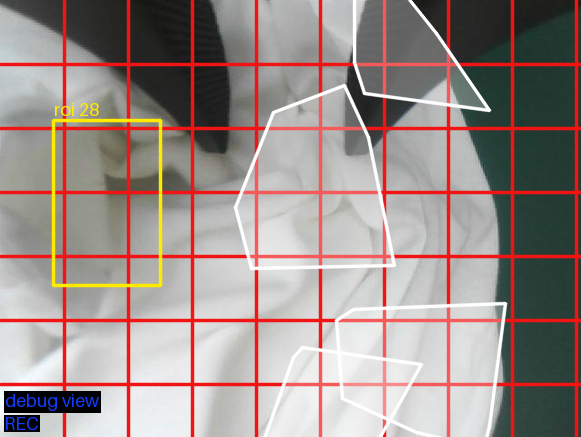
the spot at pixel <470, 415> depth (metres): 0.141
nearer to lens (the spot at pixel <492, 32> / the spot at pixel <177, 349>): spot at pixel <492, 32>
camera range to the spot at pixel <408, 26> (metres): 0.066
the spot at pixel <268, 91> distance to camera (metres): 0.123
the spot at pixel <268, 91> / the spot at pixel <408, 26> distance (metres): 0.062
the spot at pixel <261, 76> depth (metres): 0.122
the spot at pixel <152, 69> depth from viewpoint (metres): 0.080
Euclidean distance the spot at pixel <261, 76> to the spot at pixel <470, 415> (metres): 0.119
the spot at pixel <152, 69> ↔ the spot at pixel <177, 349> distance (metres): 0.061
